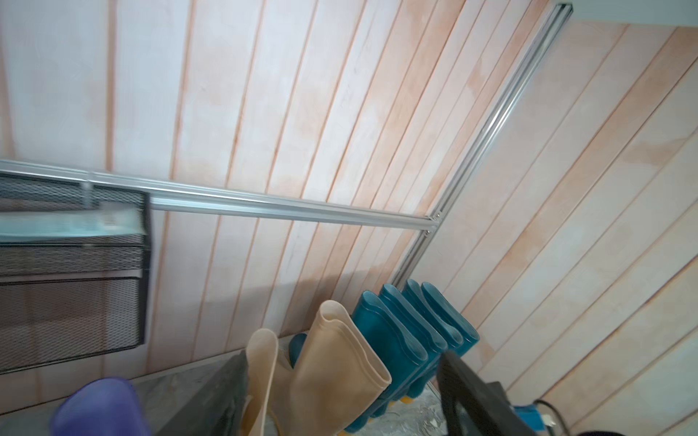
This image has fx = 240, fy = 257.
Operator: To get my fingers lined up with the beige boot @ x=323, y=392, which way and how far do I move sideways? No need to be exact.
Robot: 30 mm to the left
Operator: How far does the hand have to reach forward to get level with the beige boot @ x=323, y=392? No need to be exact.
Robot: 165 mm
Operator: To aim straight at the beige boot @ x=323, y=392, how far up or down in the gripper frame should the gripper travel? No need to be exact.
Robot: 304 mm down
